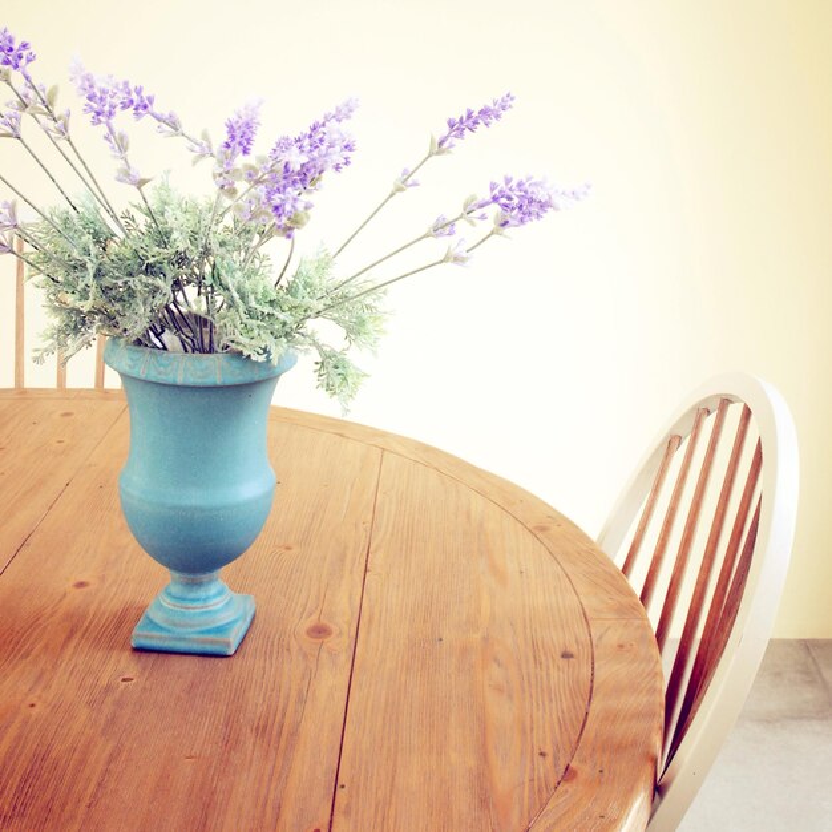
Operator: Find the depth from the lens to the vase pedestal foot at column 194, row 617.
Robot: 152.1 cm
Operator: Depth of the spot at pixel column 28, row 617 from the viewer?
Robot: 154.8 cm
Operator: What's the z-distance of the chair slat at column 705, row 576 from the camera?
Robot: 167.5 cm
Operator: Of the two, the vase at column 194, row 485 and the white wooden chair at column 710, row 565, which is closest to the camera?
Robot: the vase
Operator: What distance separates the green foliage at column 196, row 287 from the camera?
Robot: 148.5 cm
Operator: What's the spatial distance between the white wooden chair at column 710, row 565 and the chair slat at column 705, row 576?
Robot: 1.8 cm
